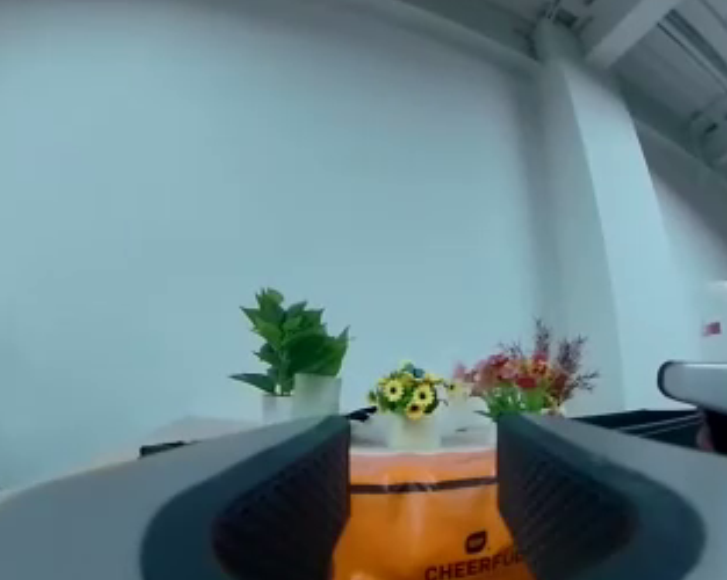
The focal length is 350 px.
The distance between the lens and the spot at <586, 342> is 118.4 cm.
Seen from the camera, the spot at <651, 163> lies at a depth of 178.2 cm.
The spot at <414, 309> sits 120.1 cm from the camera.
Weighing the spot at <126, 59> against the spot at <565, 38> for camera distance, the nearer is the spot at <126, 59>.
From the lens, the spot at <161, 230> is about 105.6 cm away.
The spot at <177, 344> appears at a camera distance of 101.3 cm.
